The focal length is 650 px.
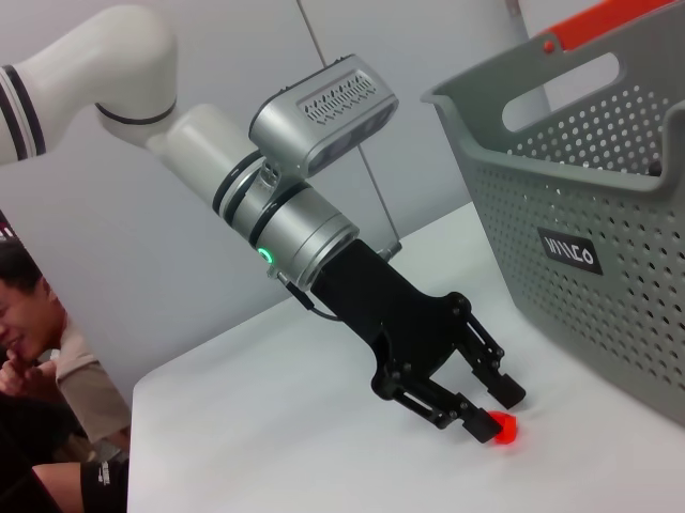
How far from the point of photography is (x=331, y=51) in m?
0.774

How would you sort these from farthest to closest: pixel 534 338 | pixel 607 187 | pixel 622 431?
pixel 534 338 → pixel 622 431 → pixel 607 187

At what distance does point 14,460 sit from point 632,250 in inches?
23.23

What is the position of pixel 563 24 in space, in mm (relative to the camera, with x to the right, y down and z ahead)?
(175, -191, 533)

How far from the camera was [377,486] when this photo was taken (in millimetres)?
429

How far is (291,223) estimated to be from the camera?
0.419 meters

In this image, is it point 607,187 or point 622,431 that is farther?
point 622,431

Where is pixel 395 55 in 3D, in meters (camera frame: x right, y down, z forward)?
(0.057, -0.249, 0.798)

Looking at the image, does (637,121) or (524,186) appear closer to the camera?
(524,186)

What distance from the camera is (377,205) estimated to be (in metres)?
0.840

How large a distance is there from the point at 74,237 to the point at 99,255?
33mm

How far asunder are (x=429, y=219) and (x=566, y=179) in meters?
0.539

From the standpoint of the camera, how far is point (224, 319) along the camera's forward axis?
2.652 feet

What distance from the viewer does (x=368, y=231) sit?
0.844m

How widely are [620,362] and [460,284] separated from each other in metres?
0.255

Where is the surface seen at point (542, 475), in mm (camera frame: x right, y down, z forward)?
(112, 127, 380)

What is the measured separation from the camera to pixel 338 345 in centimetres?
62.9

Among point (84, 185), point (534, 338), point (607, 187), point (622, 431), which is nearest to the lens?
point (607, 187)

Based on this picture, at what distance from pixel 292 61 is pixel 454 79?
0.312 m

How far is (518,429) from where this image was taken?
0.423 meters

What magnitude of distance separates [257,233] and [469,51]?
509 mm

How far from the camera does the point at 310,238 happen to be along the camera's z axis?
41.5 centimetres

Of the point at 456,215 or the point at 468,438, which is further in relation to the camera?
the point at 456,215
